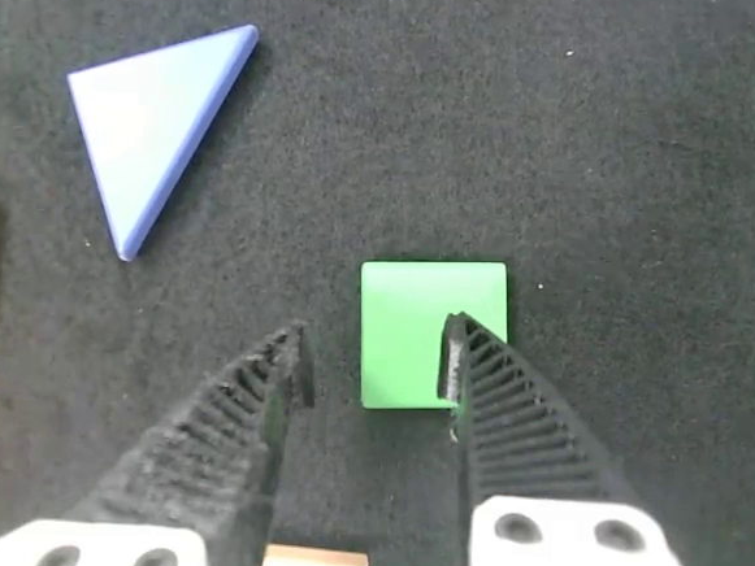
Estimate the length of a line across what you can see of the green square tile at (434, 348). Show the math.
True span ≈ 3.6 cm
Edges: (434, 261), (434, 408)
Span in the image = 408 - 261 = 147 px
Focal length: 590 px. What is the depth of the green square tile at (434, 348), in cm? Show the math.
Depth = focal length · true span / span in the image = 590 · 3.6 / 147 = 14.4 cm
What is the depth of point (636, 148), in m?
0.15
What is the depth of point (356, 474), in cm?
14.8
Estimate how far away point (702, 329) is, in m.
0.15
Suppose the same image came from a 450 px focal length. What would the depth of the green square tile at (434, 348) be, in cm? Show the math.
Depth = focal length · true span / span in the image = 450 · 3.6 / 147 = 11.0 cm
